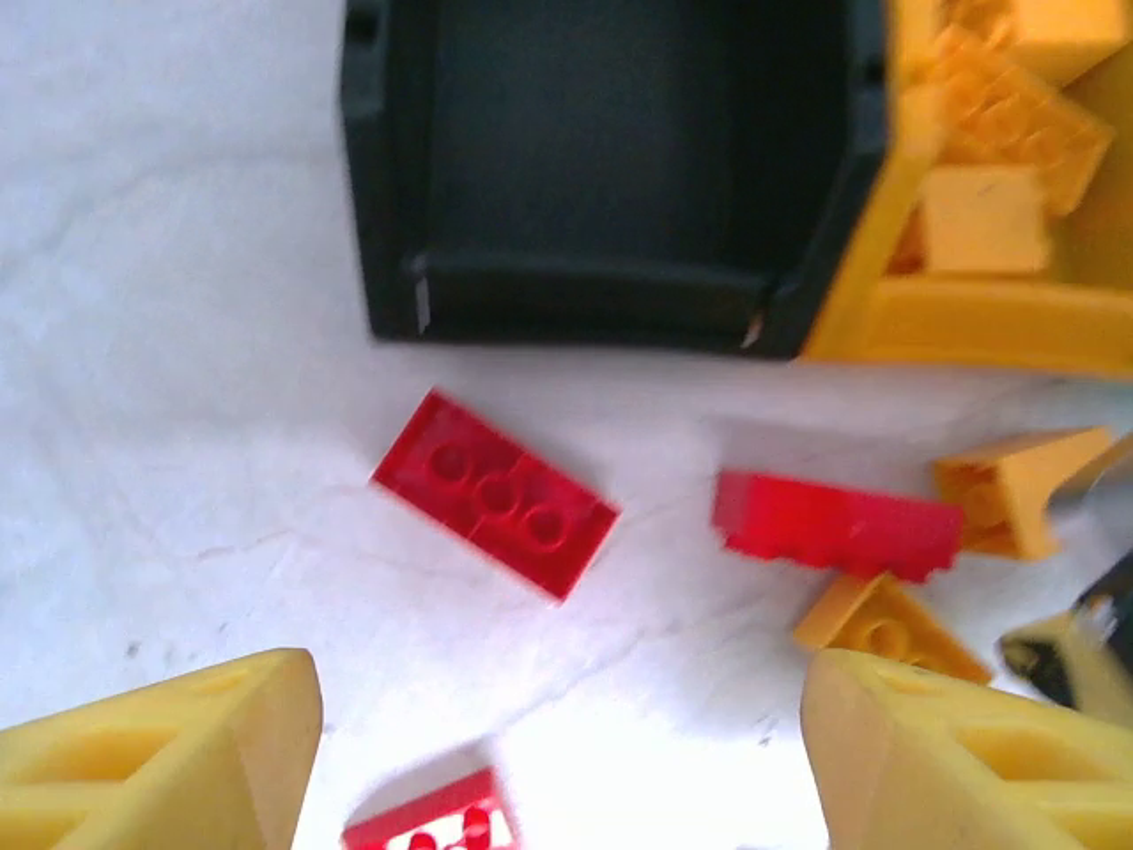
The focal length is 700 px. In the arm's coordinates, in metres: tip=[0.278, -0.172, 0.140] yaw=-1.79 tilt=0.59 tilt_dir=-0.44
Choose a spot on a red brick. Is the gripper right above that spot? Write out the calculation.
Red brick: pixel (496, 494)
Where the gripper would land: (502, 588)
Error right in the picture ~ -0.003 m
Error up in the picture ~ 0.029 m
Picture right, in the arm's axes = (cos(yaw), sin(yaw)) = (cos(-1.79), sin(-1.79)) = (-0.217, -0.976)
Picture up, in the arm's axes = (-sin(yaw), cos(yaw)) = (0.976, -0.217)
Move = error right * picture right + error up * picture up = -0.003 * (-0.217, -0.976) + 0.029 * (0.976, -0.217) = (0.029, -0.003) m
New position = tip + move = (0.278, -0.172) + (0.029, -0.003) = (0.307, -0.175) m
Length of the move = sqrt(0.029**2 + (-0.003)**2) = 0.029 m
Lined up (within 0.02 m)? 0.029 >= 0.02, so no
